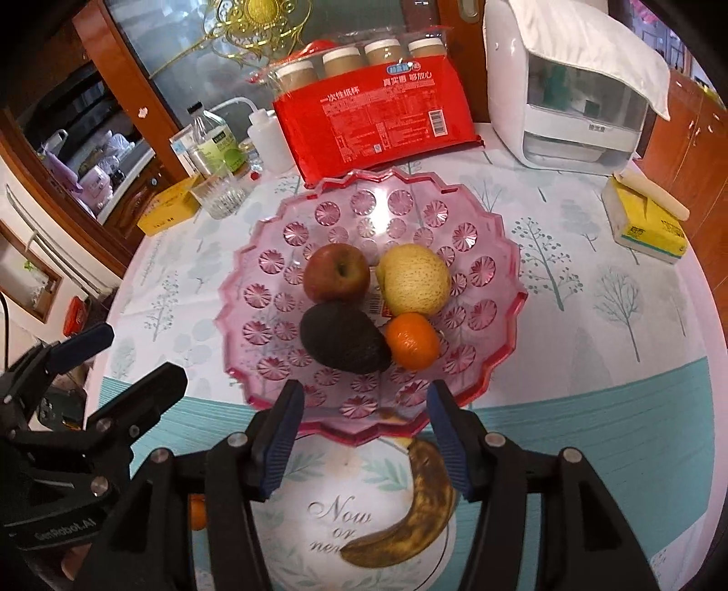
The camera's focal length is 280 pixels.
Seen from the camera, the point at x=266, y=474 lies at a depth of 6.7 centimetres.
The point at x=292, y=232 is more remote from the camera than the point at x=403, y=457 by 8.4 centimetres.
From the viewpoint of this photo, the point at x=432, y=379 is 20.0 centimetres away.
In this image, the depth of the point at x=351, y=265 is roughly 25.2 centimetres.
Along the camera's viewing axis, the point at x=461, y=319 is 22.9 centimetres out.
